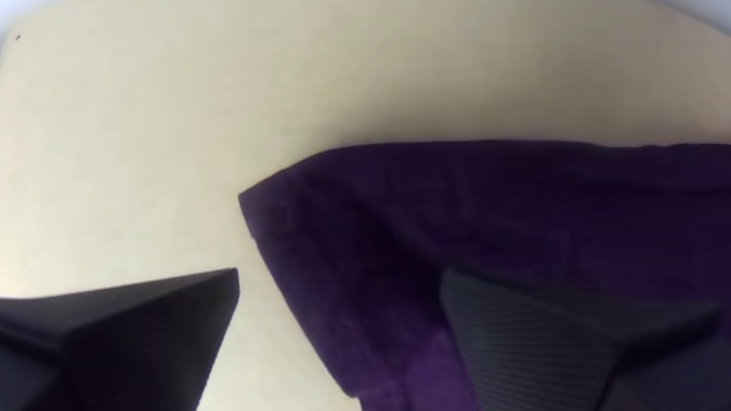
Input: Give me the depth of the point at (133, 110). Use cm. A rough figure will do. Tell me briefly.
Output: The point at (133, 110) has a depth from the camera of 18 centimetres.
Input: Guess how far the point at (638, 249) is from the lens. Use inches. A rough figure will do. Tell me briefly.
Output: From the viewpoint of this photo, the point at (638, 249) is 6 inches away.
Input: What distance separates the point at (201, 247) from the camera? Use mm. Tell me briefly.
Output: The point at (201, 247) lies at roughly 161 millimetres from the camera.
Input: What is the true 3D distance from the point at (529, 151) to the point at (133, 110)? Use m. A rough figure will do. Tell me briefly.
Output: distance from the point at (529, 151) to the point at (133, 110) is roughly 0.21 metres
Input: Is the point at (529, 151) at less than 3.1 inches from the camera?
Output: No.
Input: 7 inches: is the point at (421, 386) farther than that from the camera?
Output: No.
